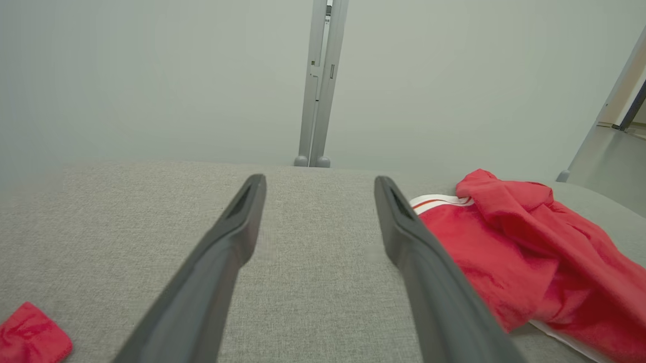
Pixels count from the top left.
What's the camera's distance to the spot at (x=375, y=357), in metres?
Around 0.204 metres
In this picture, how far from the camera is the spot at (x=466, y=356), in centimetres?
Around 5.2 centimetres
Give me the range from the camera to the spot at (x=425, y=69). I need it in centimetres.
Around 73.7 centimetres
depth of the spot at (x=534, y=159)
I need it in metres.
Around 0.974 metres
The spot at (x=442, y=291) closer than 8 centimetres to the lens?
Yes
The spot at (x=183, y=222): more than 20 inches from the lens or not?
No
